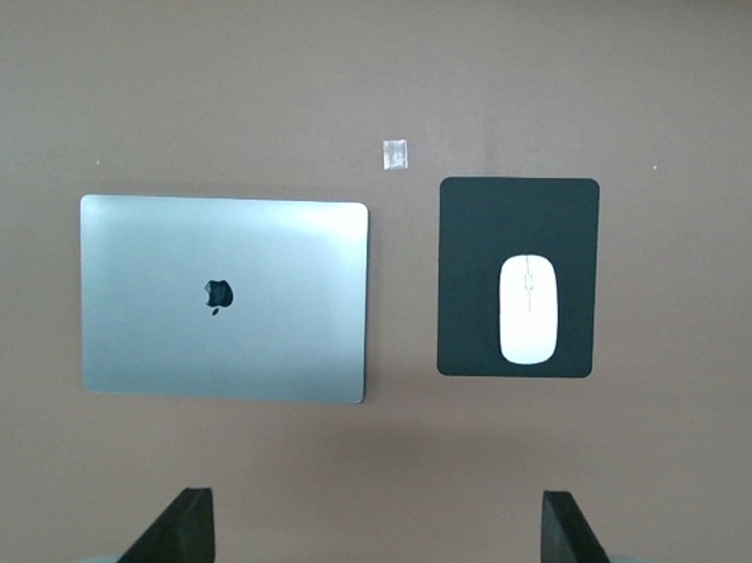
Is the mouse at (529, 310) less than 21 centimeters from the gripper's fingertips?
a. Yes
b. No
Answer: b
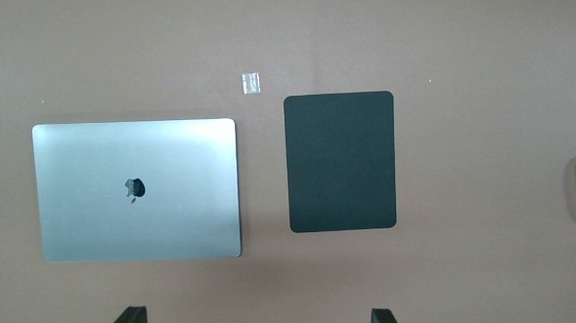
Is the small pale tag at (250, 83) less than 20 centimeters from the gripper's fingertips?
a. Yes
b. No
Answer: b
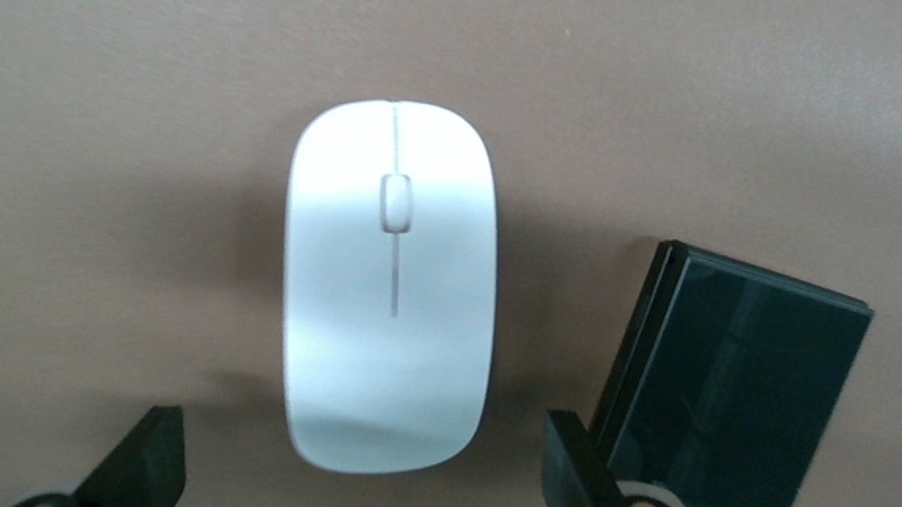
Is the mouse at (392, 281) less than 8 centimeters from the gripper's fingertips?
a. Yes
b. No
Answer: a
